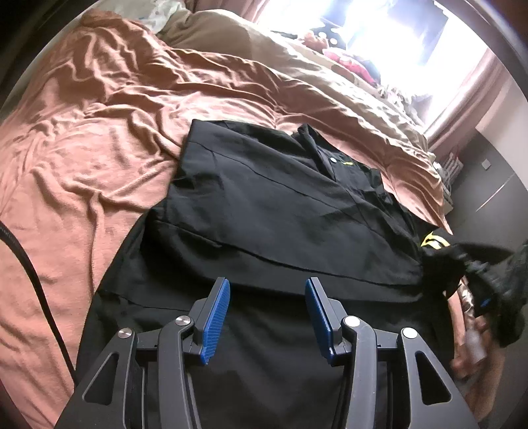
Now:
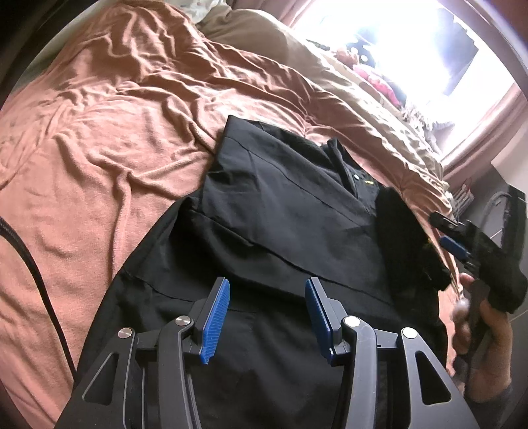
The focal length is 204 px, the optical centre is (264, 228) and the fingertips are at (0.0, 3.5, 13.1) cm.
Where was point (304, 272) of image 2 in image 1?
[279, 265]
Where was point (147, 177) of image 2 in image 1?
[116, 195]
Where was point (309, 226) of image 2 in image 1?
[280, 217]
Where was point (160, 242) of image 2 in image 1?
[129, 256]
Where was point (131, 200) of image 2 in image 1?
[105, 219]
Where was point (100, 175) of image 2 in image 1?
[74, 201]
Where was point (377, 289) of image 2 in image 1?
[364, 272]
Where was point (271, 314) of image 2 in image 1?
[246, 311]
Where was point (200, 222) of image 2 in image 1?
[166, 231]
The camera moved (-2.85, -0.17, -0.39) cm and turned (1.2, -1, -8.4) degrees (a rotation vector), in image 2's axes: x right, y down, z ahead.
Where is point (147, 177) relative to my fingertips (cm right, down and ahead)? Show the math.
Same point in image 1: (116, 195)
Lens distortion: too large to triangulate
Estimated depth ≈ 18.9 cm
Right of the camera ≈ -12.7 cm
Down from the camera ≈ -5.5 cm
From the fingertips = (right, down, depth) - fingertips = (-12.7, -5.5, 18.9) - (0.0, 3.5, 13.1) = (-12.7, -9.0, 5.8) cm
Between the fingers? no
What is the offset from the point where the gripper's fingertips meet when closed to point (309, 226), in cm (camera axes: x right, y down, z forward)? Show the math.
Same point in image 1: (280, 217)
Lens distortion: small
With the camera's turn undone = (280, 217) rotated by (-1.2, 1, 8.4) degrees = (285, 224)
Disparity in x = 285 - 309 = -24 px
Pixels from centre = 285 - 264 = 21 px
Depth = (focal length × move right - pixels from centre × move ahead) / disparity = (204 × (-2.85) - 21 × (-0.39)) / (-24) = (-581.4 - (-8.19)) / (-24) = -573.21 / (-24) = 23.9 cm
Right of the camera = (x - centre x) × depth / focal length = (309 - 264) × 23.9 / 204 = 5.3 cm
Down from the camera = (y - centre y) × depth / focal length = (226 - 228) × 23.9 / 204 = -0.2 cm
From the fingertips = (right, down, depth) - fingertips = (5.3, -0.2, 23.9) - (0.0, 3.5, 13.1) = (5.3, -3.7, 10.8) cm
Between the fingers? no
